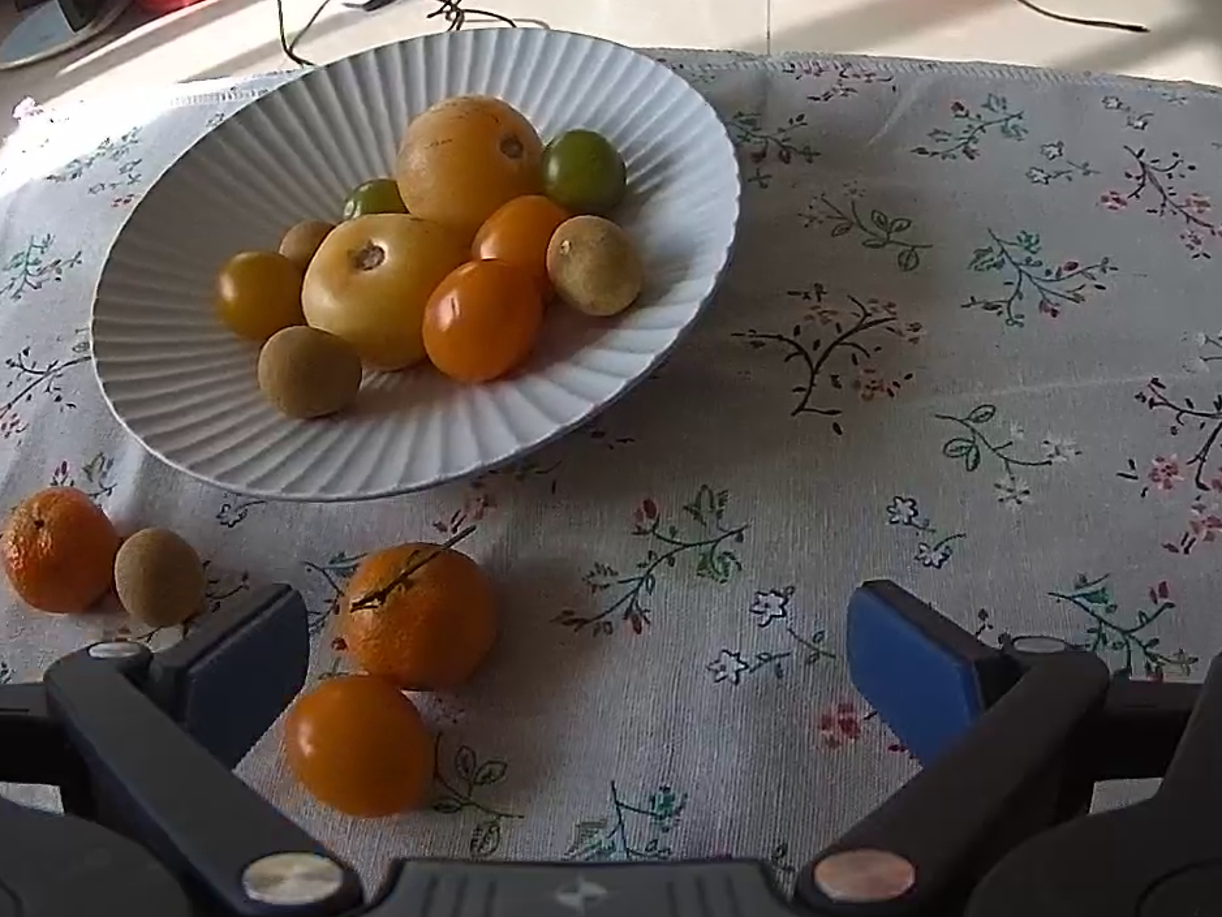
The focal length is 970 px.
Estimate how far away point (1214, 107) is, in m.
0.32
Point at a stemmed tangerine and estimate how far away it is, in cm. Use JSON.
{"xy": [418, 612], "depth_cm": 21.3}
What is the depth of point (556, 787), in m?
0.20
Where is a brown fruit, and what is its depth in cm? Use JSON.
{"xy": [158, 573], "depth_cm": 23.7}
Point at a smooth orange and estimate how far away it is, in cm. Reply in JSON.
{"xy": [358, 743], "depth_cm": 19.6}
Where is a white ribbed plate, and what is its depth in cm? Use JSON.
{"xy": [168, 383], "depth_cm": 26.8}
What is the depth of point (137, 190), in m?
0.39
